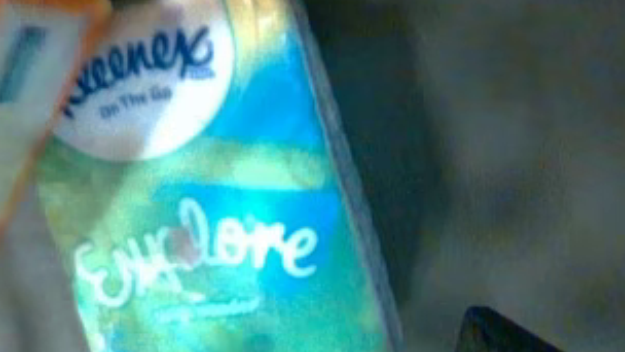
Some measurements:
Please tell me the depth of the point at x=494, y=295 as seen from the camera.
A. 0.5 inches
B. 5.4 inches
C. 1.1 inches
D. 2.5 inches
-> B. 5.4 inches
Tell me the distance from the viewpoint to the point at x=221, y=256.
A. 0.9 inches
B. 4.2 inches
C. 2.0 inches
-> B. 4.2 inches
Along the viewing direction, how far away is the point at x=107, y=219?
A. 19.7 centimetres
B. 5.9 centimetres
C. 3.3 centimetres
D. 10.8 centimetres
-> D. 10.8 centimetres
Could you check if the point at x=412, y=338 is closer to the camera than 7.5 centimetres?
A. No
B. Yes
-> A. No
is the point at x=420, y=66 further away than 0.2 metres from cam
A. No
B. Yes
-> A. No
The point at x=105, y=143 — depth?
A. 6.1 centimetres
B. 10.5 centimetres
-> B. 10.5 centimetres
